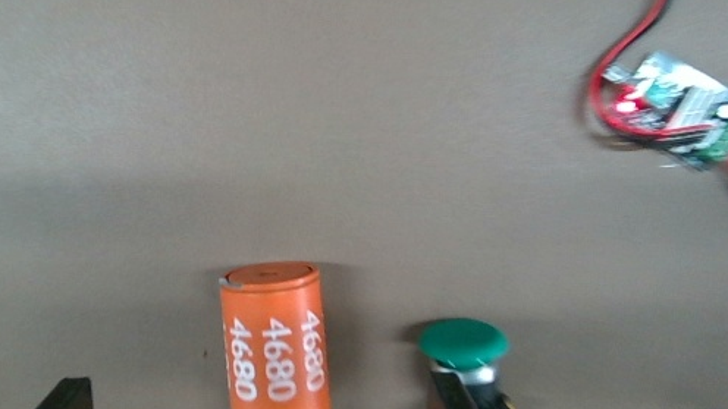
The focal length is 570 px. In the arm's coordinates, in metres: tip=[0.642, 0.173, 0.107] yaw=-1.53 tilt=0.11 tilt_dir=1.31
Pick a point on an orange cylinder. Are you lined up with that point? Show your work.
Orange cylinder: at (270, 299)
Spot straight below the gripper: (295, 308)
Gap right in the image ≈ -0.010 m
Gap up in the image ≈ 0.004 m
Image right, in the arm's axes = (cos(yaw), sin(yaw)) = (cos(-1.53), sin(-1.53)) = (0.041, -0.999)
Image up, in the arm's axes = (-sin(yaw), cos(yaw)) = (0.999, 0.041)
Move = gap right × image right + gap up × image up = -0.010 × (0.041, -0.999) + 0.004 × (0.999, 0.041) = (0.004, 0.010) m
Goal = tip + move = (0.642, 0.173) + (0.004, 0.010) = (0.646, 0.183) m
Distance to move = √(0.004² + 0.010²) = 0.011 m
Lined up (within 0.02 m)? 0.011 < 0.02, so yes
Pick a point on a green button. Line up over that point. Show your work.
Green button: at (460, 343)
Spot straight below the gripper: (295, 308)
Gap right in the image ≈ 0.071 m
Gap up in the image ≈ -0.020 m
Image right, in the arm's axes = (cos(yaw), sin(yaw)) = (cos(-1.53), sin(-1.53)) = (0.041, -0.999)
Image up, in the arm's axes = (-sin(yaw), cos(yaw)) = (0.999, 0.041)
Move = gap right × image right + gap up × image up = 0.071 × (0.041, -0.999) + (-0.020) × (0.999, 0.041) = (-0.017, -0.072) m
Goal = tip + move = (0.642, 0.173) + (-0.017, -0.072) = (0.625, 0.101) m
Distance to move = √((-0.017)² + (-0.072)²) = 0.074 m
Lined up already (within 0.02 m)? 0.074 ≥ 0.02, so no
